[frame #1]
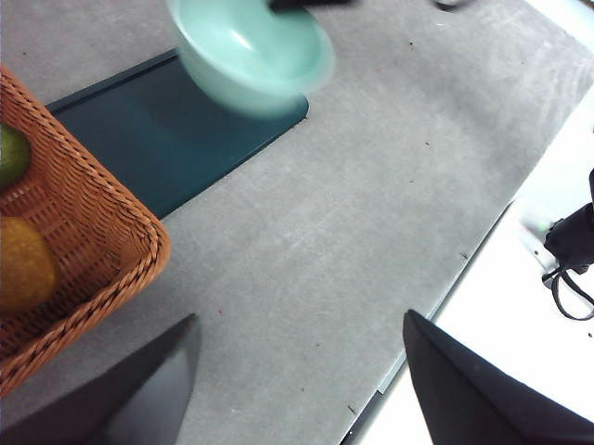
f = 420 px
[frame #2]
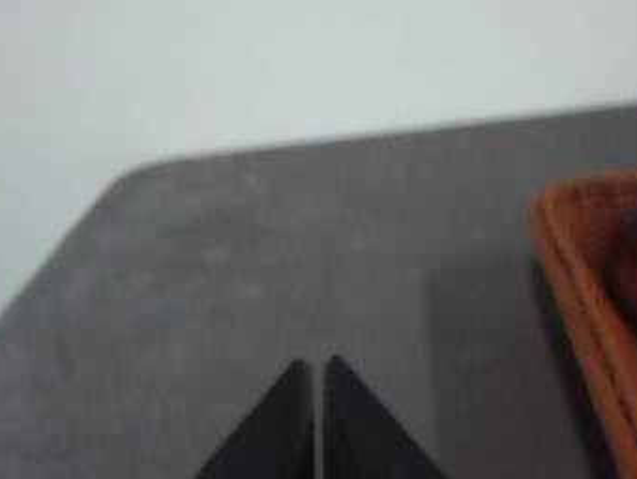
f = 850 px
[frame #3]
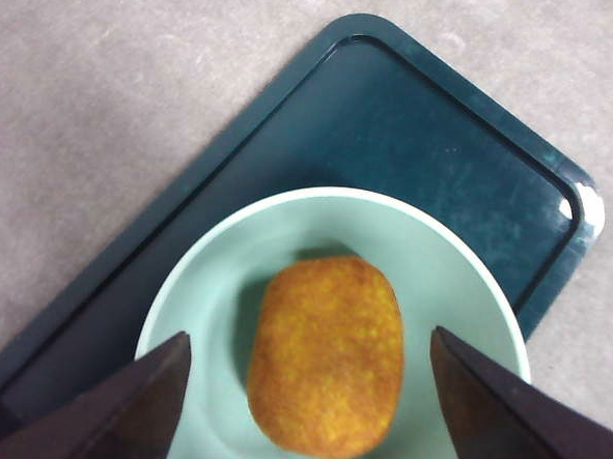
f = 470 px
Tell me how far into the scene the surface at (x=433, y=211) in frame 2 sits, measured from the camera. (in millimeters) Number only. 605
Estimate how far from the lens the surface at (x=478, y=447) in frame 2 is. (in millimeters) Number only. 373
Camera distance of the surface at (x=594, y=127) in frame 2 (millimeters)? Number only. 706
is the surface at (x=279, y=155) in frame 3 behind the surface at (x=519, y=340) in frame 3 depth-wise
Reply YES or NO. YES.
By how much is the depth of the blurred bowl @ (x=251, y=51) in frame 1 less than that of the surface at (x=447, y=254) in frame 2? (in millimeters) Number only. 109
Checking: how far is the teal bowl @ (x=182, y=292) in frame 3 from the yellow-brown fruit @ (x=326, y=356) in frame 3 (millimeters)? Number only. 52
